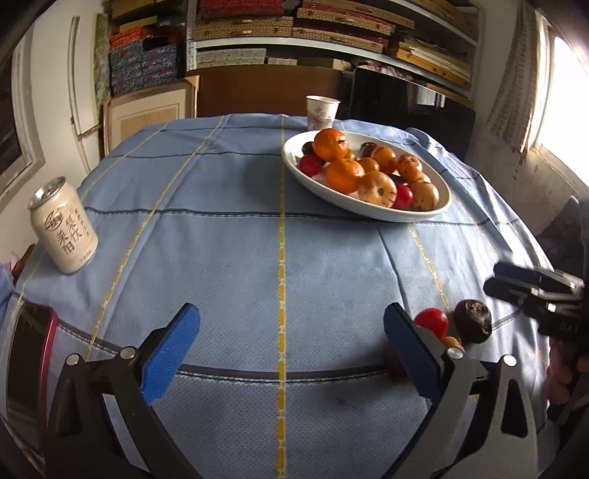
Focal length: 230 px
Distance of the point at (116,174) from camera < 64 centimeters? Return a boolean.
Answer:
true
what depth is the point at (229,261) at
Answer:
About 19.6 centimeters.
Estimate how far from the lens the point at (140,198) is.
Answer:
Its depth is about 25.3 centimeters.
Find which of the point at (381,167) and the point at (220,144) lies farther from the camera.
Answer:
The more distant is the point at (220,144).
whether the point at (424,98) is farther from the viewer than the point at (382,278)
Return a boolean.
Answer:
true
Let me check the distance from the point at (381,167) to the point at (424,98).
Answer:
Around 126.1 centimeters.
